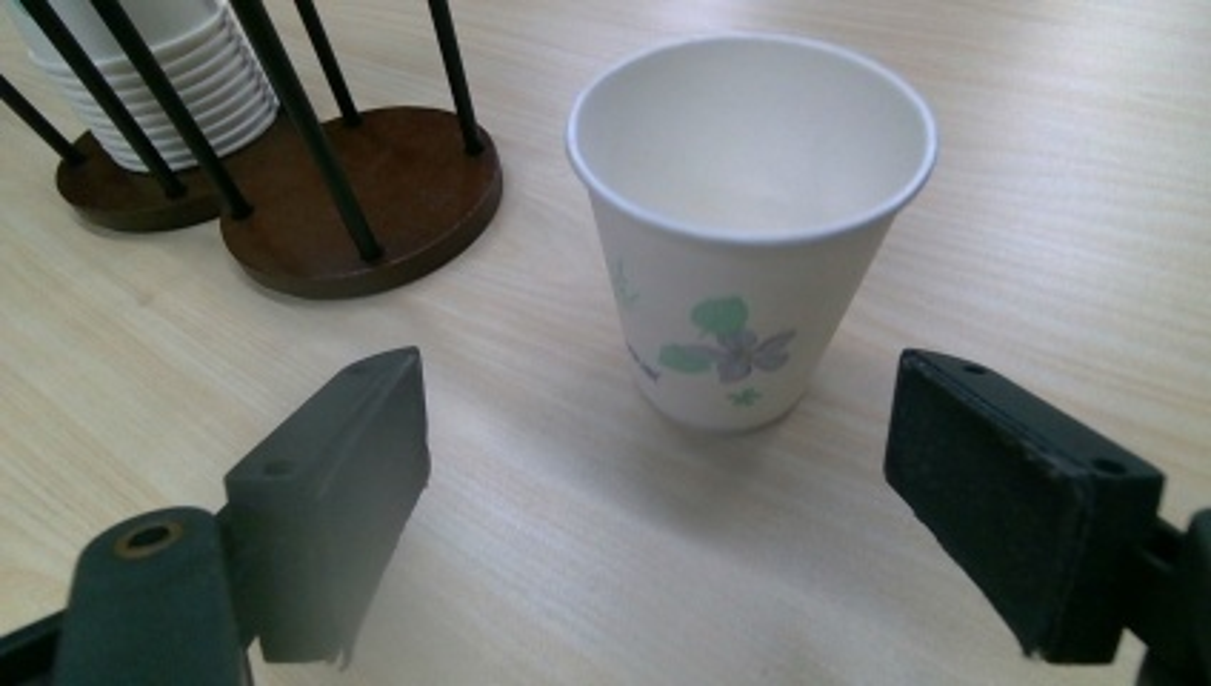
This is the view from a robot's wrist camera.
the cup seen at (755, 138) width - 0.067 metres
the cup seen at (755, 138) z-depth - 0.155 metres
